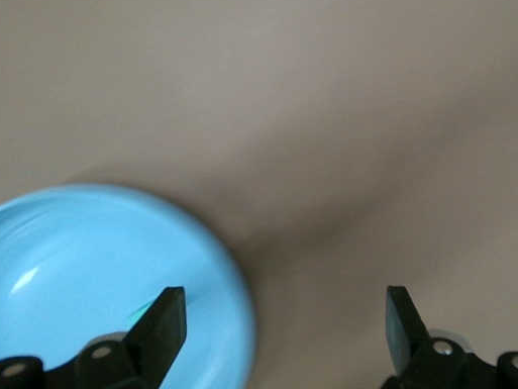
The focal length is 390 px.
Quick one: lateral offset from the jaws to the blue plate located at (80,257) in centimetres?
Answer: 14.1 centimeters to the left.
Determine the axial distance between the fingertips and the blue plate located at (80,257). In centimetres, please.
Answer: ~8.8 centimeters.
